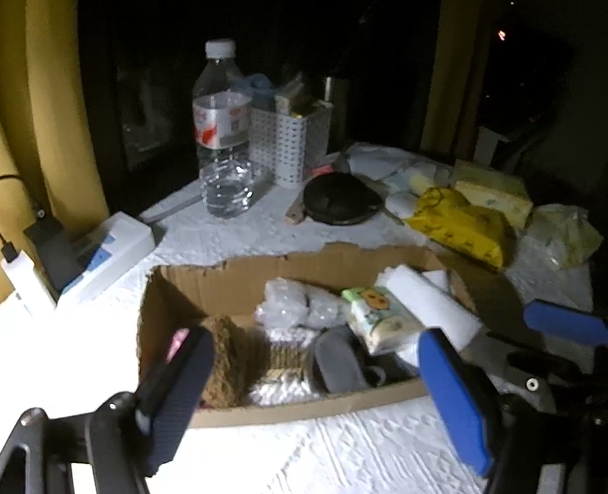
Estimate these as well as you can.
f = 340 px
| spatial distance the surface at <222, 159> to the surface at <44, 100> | 0.22 m |
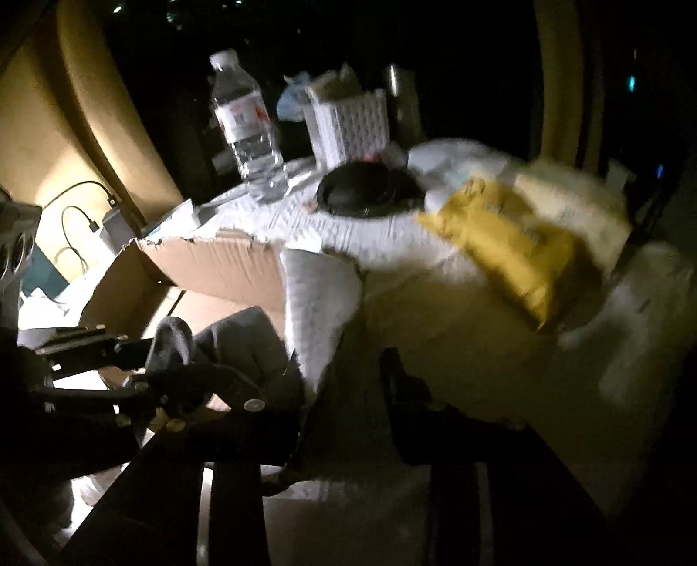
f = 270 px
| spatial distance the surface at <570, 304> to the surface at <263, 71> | 0.53 m |
